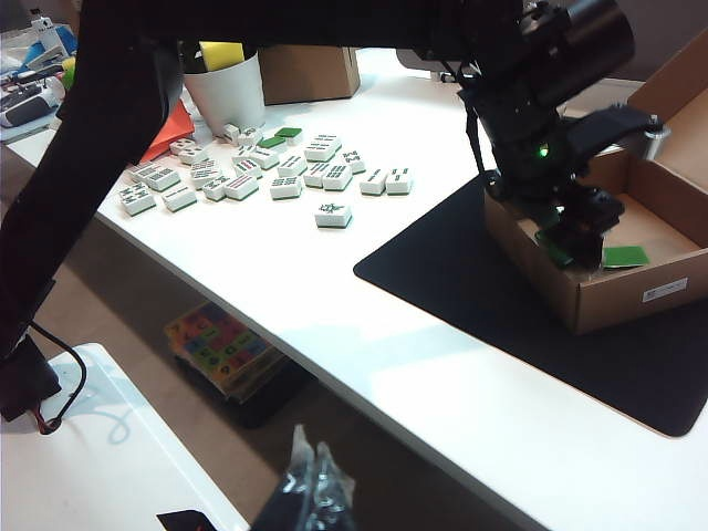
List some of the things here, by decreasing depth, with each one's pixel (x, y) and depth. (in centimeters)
- white mahjong tile: [251, 136]; 97.8 cm
- white mahjong tile: [193, 155]; 93.6 cm
- white mahjong tile: [249, 167]; 85.1 cm
- white mahjong tile: [294, 165]; 81.8 cm
- white mahjong tile: [352, 159]; 80.2 cm
- white mahjong tile: [183, 197]; 80.2 cm
- white mahjong tile: [215, 190]; 79.6 cm
- white mahjong tile: [240, 187]; 78.8 cm
- white mahjong tile: [312, 177]; 77.9 cm
- white mahjong tile: [288, 187]; 76.3 cm
- white mahjong tile: [339, 177]; 75.8 cm
- white mahjong tile: [373, 183]; 72.9 cm
- white mahjong tile: [398, 181]; 71.9 cm
- white mahjong tile: [326, 215]; 67.7 cm
- cardboard box: [665, 199]; 56.5 cm
- black mat: [653, 371]; 42.1 cm

